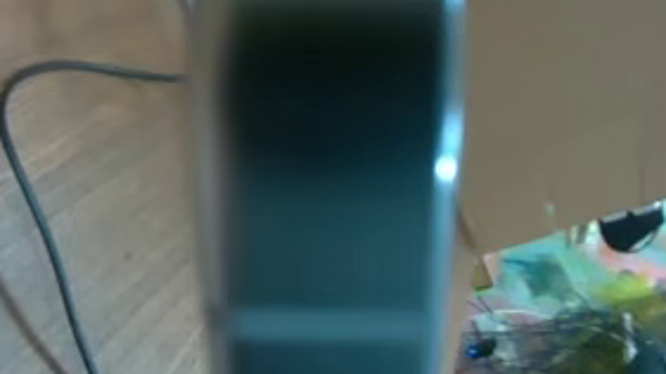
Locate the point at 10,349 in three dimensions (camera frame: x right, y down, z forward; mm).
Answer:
(-130, 66, 309)

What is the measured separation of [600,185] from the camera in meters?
0.93

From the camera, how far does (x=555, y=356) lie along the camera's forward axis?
2.70 meters

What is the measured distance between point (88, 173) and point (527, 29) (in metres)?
0.62

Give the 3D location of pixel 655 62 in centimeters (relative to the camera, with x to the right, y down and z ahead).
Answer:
(35.8, -13.7, 85.2)

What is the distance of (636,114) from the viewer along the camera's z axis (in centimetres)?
88.3

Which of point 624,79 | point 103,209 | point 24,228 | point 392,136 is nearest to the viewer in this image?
point 392,136

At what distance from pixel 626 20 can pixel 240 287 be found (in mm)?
877

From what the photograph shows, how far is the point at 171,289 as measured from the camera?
414 millimetres

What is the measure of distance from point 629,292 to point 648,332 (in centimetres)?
16.5

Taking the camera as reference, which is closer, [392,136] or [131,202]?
[392,136]

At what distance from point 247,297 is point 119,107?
39.4cm

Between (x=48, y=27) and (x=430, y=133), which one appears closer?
(x=430, y=133)

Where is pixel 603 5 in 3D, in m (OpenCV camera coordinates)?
(0.294, -0.197, 0.840)

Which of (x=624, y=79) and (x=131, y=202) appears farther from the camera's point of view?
(x=624, y=79)

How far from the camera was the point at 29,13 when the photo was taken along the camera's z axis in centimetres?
38.4

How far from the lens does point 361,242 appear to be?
4.7 centimetres

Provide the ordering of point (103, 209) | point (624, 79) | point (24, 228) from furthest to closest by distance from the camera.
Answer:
point (624, 79)
point (103, 209)
point (24, 228)

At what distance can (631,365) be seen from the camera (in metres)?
2.29

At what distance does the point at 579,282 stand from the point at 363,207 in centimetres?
269.3

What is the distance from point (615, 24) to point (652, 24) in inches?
1.55

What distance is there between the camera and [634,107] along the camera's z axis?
88.1 cm

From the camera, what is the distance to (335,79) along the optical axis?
44mm
